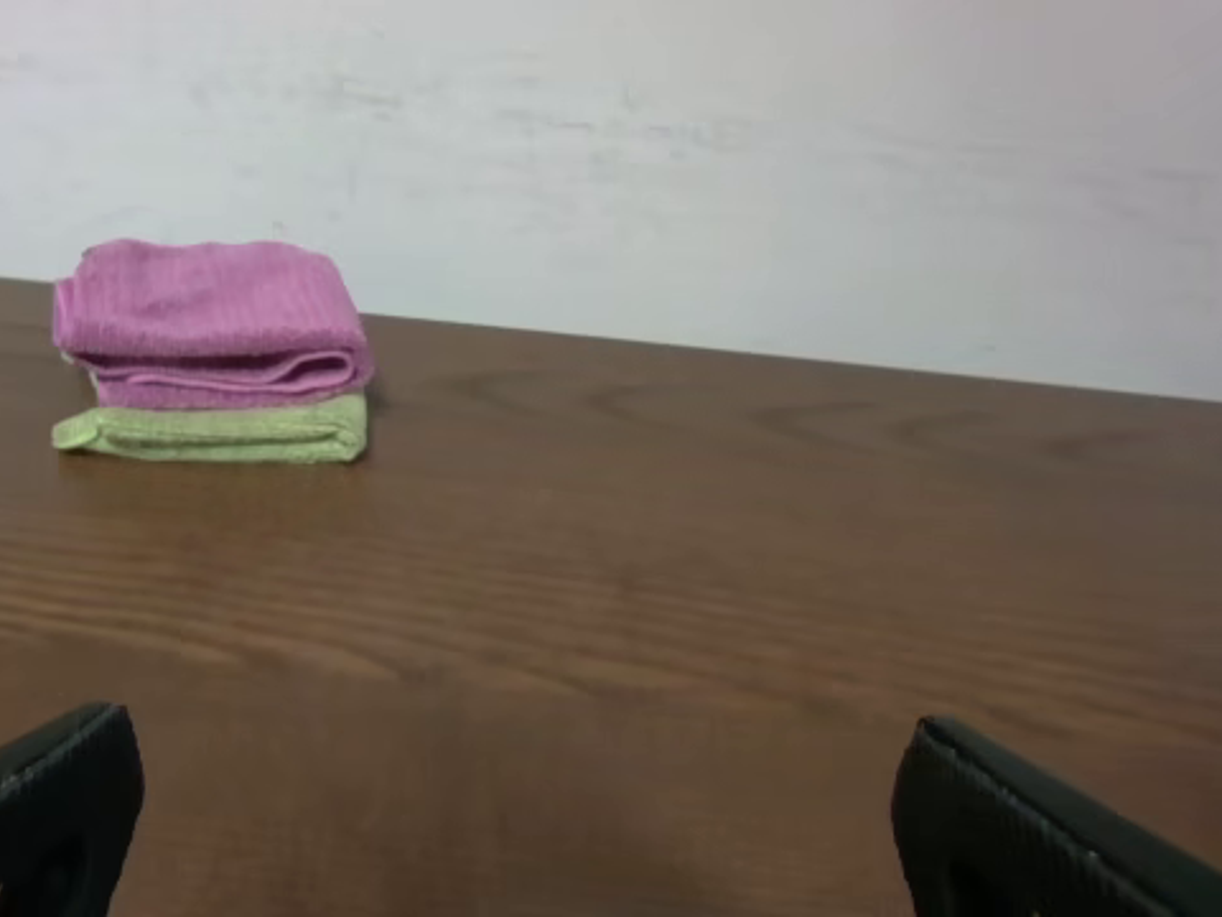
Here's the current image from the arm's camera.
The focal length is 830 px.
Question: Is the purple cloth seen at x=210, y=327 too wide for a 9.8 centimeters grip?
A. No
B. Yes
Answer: B

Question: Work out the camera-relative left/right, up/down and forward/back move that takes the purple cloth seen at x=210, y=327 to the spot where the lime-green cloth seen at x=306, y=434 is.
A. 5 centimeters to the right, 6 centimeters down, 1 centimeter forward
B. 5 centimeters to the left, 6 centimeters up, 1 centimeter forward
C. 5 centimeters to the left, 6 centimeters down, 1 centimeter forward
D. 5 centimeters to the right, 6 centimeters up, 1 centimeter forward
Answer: A

